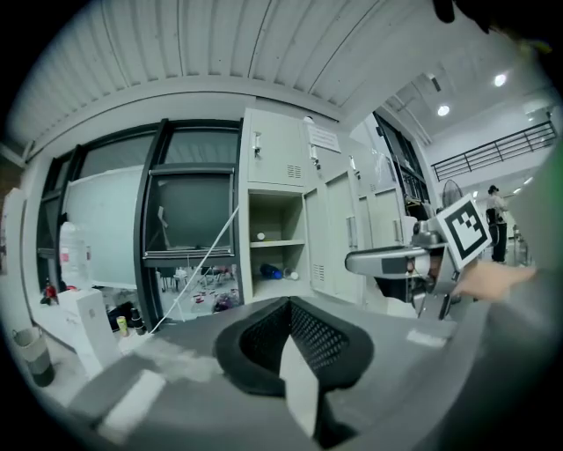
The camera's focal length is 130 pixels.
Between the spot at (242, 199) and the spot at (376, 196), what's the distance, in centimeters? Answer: Around 61.3 centimeters.
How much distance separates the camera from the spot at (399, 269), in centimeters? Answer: I'd estimate 12.1 centimeters.
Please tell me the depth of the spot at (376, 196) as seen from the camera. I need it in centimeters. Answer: It's about 56.9 centimeters away.
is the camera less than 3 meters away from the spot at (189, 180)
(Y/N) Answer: Y
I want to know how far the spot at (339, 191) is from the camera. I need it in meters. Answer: I'd say 0.408 meters.
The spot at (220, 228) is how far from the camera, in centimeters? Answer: Looks like 119.0 centimeters.
